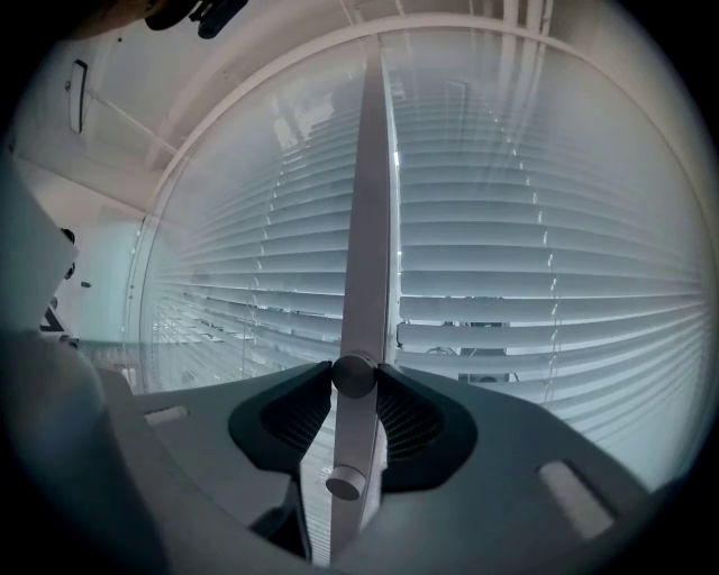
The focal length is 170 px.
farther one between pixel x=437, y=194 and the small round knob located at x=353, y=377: pixel x=437, y=194
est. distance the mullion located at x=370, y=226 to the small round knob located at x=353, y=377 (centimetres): 10.9
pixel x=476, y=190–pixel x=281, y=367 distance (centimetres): 28.6
